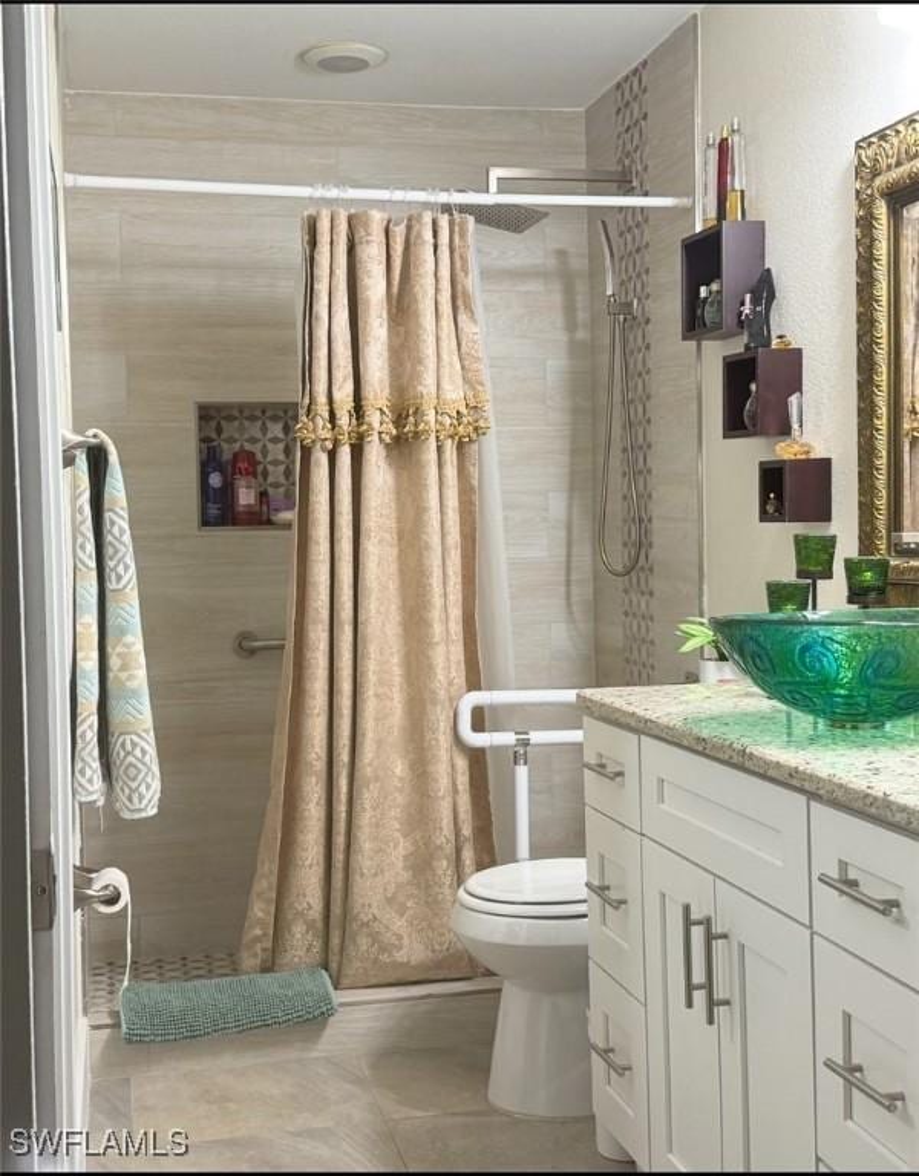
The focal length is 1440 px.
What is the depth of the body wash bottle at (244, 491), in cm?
376.2
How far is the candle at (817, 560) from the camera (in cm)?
255.7
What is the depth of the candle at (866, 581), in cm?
242.0
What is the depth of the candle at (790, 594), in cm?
246.7
